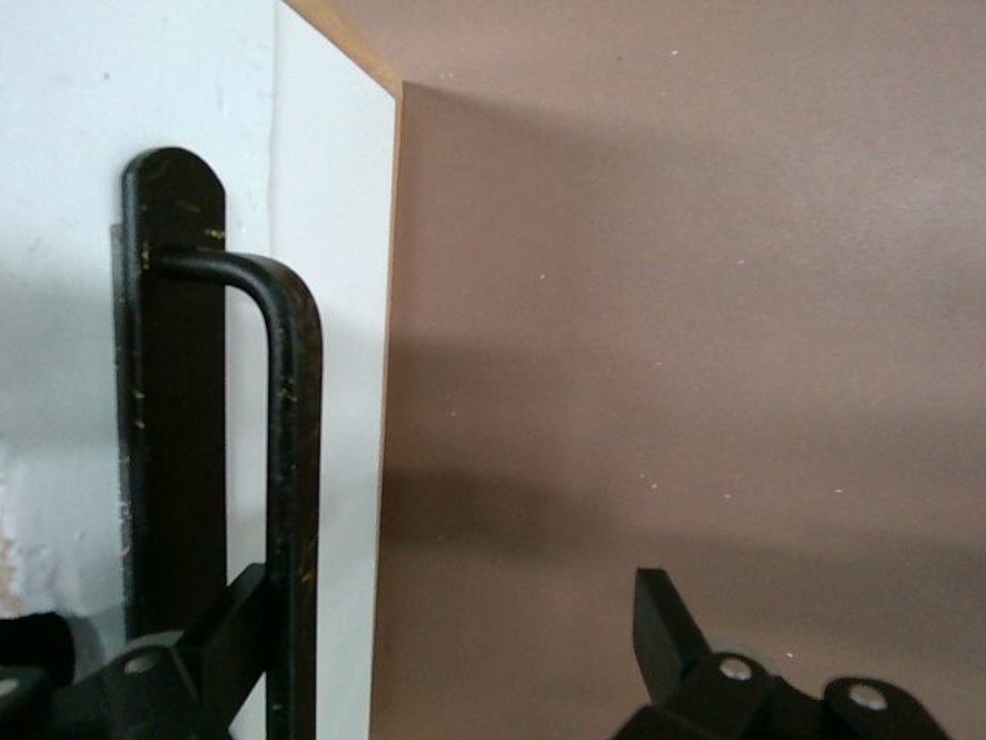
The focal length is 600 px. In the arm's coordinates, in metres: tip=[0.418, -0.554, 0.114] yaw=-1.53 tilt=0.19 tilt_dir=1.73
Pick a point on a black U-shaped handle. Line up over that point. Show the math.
Black U-shaped handle: pixel (293, 492)
Where the gripper would land: (525, 478)
Error right in the image: about -0.025 m
Error up in the image: about 0.043 m, ignoring height (the point only appears below the landing spot because of the viewpoint)
Image right, in the arm's axes = (cos(yaw), sin(yaw)) = (cos(-1.53), sin(-1.53)) = (0.041, -0.999)
Image up, in the arm's axes = (-sin(yaw), cos(yaw)) = (0.999, 0.041)
Move = error right * image right + error up * image up = -0.025 * (0.041, -0.999) + 0.043 * (0.999, 0.041) = (0.042, 0.027) m
Goal = tip + move = (0.418, -0.554) + (0.042, 0.027) = (0.460, -0.527) m
Length of the move = sqrt(0.042^2 + 0.027^2) = 0.050 m
Lined up to begin with (within 0.02 m)? 0.050 >= 0.02, so no
